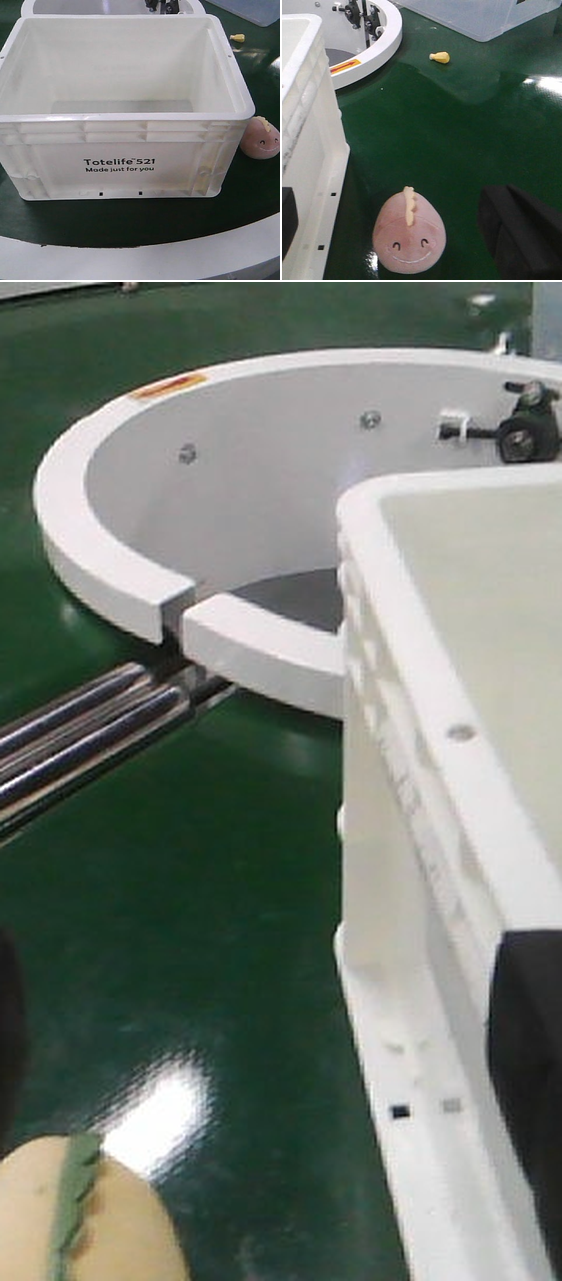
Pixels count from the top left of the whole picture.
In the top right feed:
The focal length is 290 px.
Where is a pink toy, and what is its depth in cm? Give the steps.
Location: (410, 234)
Opposite edges: (380, 262), (434, 208)
Span in pixels = sqrt((434 - 380)^2 + (262 - 208)^2) = 76 px
Physical span ≈ 8.1 cm
Distance = focal length * physical span / span in pixels = 290 * 8.1 / 76 = 30.9 cm
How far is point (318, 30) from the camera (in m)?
0.304
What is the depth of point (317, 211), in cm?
37.8
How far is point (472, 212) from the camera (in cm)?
37.6
